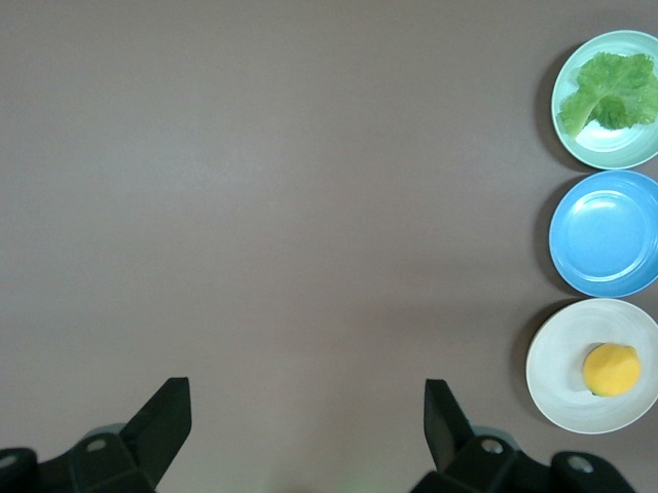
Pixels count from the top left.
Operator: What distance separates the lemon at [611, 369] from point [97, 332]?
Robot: Roughly 815 mm.
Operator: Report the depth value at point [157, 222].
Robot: Its depth is about 624 mm.
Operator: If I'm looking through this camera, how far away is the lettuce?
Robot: Somewhere near 585 mm.
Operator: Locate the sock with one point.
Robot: I'd need a view that shows the sock, and this one doesn't.
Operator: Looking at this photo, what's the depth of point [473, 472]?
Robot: Approximately 93 mm.
